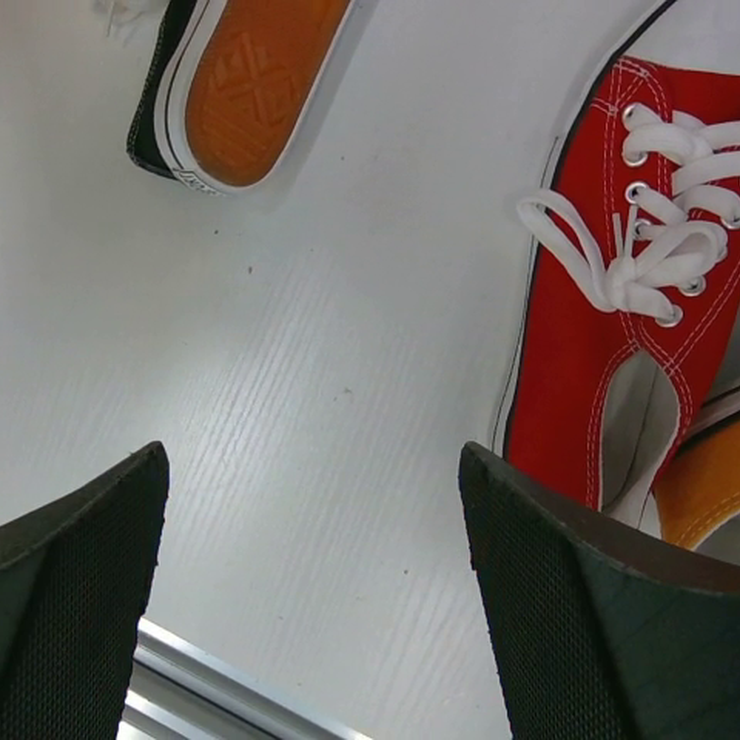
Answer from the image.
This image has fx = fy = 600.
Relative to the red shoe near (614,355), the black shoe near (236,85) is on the left in the image.
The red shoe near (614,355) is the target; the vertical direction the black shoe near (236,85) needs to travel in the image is down.
